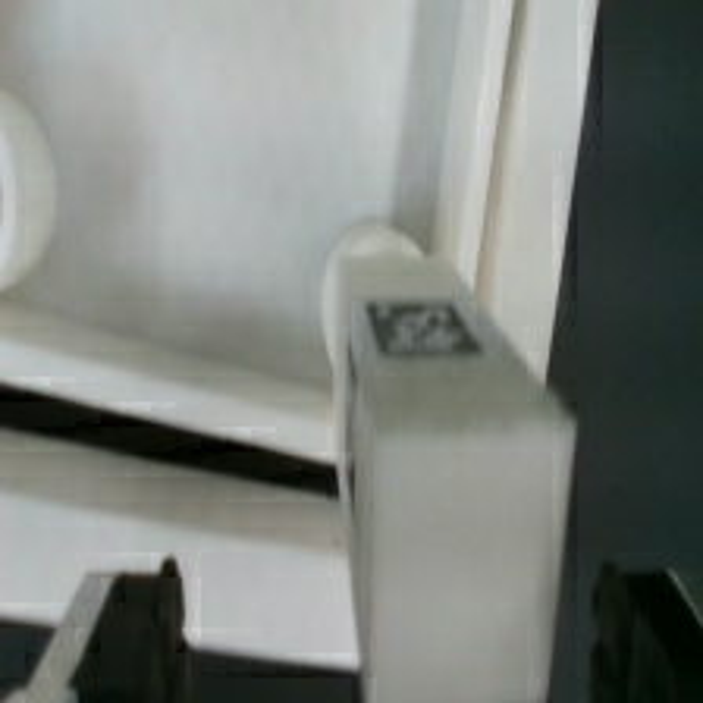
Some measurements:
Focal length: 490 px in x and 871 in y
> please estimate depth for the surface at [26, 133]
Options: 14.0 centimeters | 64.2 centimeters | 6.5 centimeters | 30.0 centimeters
14.0 centimeters
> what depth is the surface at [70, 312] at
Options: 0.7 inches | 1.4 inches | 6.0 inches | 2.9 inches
6.0 inches
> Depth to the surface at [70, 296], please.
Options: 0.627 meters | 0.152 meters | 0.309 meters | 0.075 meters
0.152 meters
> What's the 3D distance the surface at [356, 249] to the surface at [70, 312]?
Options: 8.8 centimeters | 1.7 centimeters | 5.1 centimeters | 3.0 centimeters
8.8 centimeters
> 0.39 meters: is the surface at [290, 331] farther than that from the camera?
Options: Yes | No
No
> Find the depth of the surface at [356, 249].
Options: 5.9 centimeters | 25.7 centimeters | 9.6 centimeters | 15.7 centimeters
15.7 centimeters
